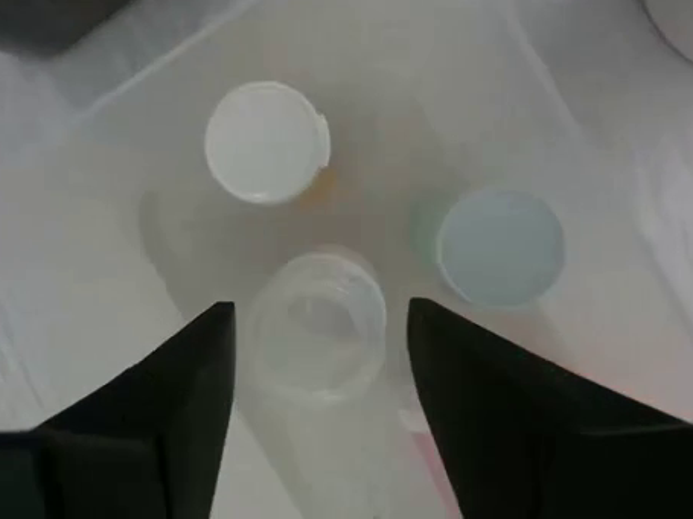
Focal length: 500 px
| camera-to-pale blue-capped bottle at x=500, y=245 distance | 0.104 metres |
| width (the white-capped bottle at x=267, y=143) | 0.028 metres |
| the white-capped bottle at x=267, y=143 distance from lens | 0.111 metres |
